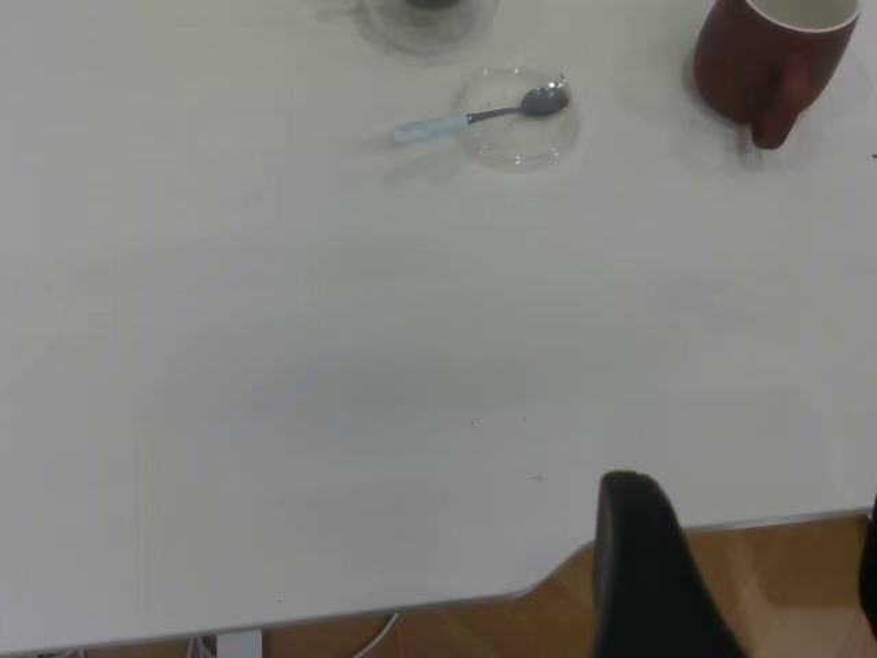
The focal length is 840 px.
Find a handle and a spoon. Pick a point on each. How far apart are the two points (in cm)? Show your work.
Handle: at (418, 130), depth ~ 56.8 cm
Spoon: at (543, 102), depth ~ 58.1 cm
Difference across the image ~ 8.8 cm
Depth difference = 58.1 - 56.8 = 1.3 cm
Distance = sqrt(difference across the image**2 + depth difference**2) = sqrt(8.8**2 + 1.3**2) = 8.9 cm
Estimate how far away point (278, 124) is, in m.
0.57
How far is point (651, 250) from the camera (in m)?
0.54
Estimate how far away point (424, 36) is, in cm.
60.2
